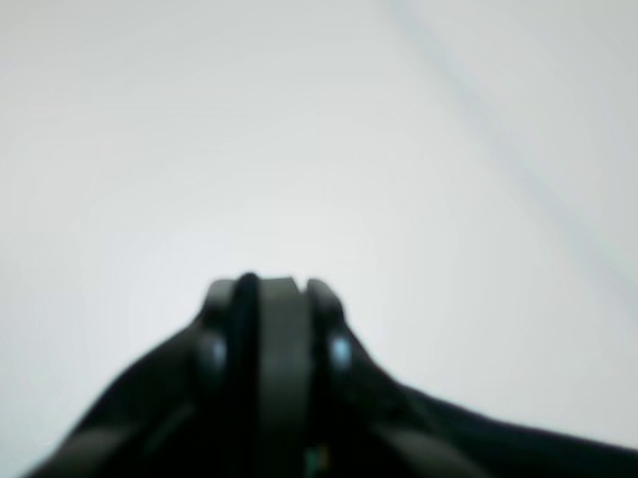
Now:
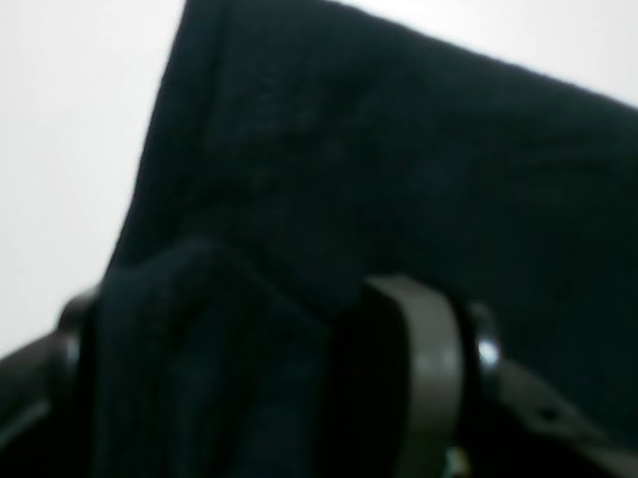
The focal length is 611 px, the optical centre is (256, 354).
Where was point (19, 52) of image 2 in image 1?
out of view
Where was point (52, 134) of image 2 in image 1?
out of view
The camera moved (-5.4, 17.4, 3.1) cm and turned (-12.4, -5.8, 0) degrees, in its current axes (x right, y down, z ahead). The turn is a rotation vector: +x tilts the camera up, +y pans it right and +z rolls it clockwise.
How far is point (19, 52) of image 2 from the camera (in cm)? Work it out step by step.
Same point in image 1: out of view, so can't triangulate
Depth by eye ~ 14.3 cm
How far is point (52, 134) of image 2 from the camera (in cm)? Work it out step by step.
Same point in image 1: out of view, so can't triangulate
Depth by eye ~ 14.1 cm
